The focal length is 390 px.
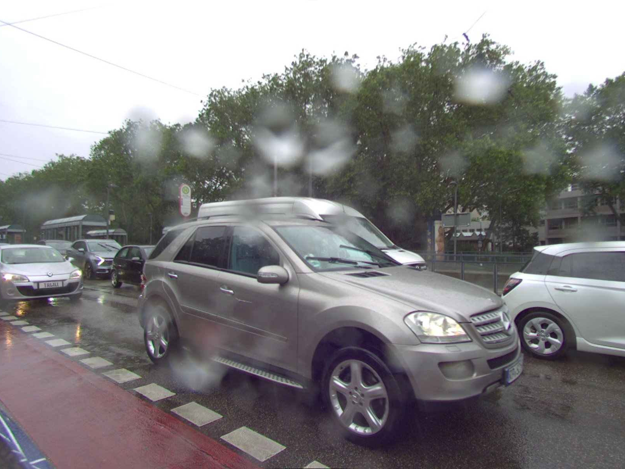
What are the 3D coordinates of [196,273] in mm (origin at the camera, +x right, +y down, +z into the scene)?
(-1259, 411, 4222)

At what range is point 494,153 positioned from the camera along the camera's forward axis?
97.5 feet

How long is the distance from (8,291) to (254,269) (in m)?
8.47

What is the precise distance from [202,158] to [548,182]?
3563cm

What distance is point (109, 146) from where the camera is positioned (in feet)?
203

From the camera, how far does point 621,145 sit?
39108 mm

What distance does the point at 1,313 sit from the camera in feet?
27.6

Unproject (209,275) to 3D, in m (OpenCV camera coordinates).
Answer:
(-1.07, 0.42, 4.09)

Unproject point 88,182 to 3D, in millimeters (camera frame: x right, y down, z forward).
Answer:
(-33658, -7644, 58774)

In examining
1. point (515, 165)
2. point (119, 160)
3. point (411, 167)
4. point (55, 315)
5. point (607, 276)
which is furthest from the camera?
point (119, 160)

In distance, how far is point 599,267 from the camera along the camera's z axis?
4.75 meters

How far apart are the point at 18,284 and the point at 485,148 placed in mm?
28910

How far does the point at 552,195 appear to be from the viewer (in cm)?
3291

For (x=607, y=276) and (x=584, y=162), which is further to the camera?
(x=584, y=162)

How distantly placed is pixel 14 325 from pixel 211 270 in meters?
5.46

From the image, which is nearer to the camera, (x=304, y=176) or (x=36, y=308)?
(x=36, y=308)

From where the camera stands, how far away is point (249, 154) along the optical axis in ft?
163

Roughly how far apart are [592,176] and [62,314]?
4862cm

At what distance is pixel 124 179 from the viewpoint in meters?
60.0

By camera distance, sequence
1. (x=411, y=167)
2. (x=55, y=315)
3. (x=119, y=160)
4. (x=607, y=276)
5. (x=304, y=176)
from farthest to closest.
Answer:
(x=119, y=160) > (x=304, y=176) > (x=411, y=167) > (x=55, y=315) > (x=607, y=276)

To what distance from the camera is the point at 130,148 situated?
220ft

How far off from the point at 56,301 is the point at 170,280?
7.66m

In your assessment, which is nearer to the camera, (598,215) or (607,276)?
(607,276)
